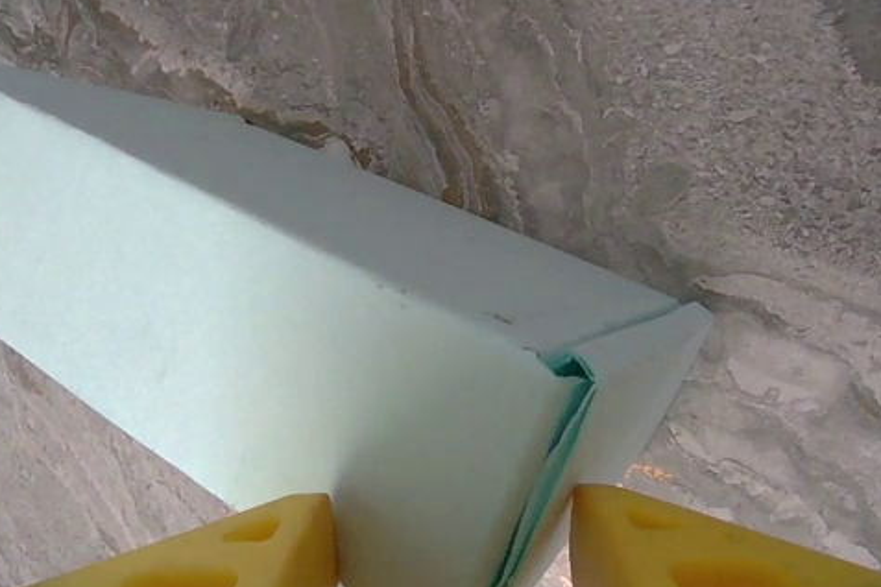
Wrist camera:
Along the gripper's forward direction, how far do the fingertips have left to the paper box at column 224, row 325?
0.8 inches

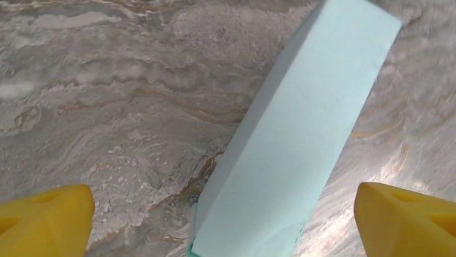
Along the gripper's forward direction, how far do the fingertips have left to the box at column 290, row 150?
1.7 inches

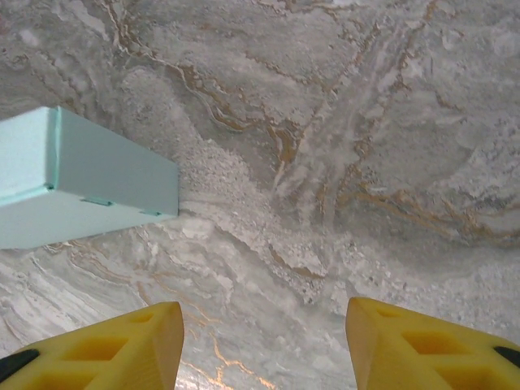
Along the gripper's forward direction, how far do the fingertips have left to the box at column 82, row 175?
2.9 inches

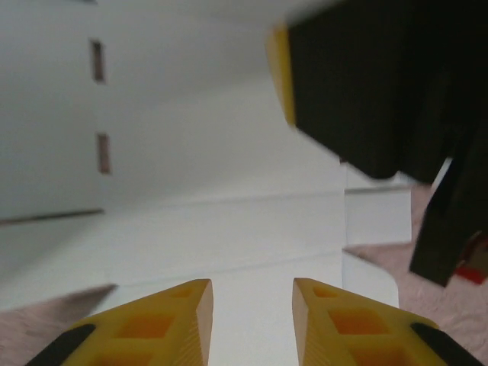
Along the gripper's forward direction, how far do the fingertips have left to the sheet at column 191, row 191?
3.2 inches

